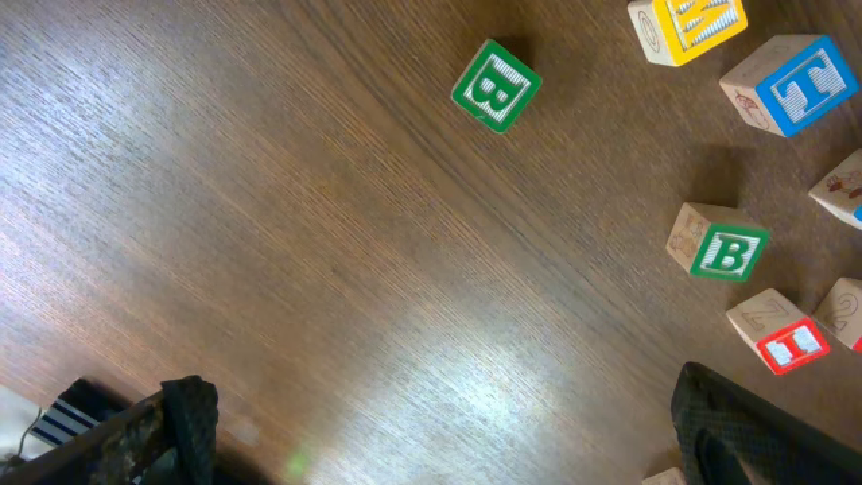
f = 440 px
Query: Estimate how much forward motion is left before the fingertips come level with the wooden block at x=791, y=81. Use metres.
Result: 0.12
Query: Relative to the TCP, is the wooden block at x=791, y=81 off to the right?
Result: Yes
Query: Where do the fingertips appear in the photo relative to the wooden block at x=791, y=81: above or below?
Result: Below
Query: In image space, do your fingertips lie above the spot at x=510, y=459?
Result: Yes
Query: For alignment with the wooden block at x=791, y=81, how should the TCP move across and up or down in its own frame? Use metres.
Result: right: 0.15 / up: 0.05
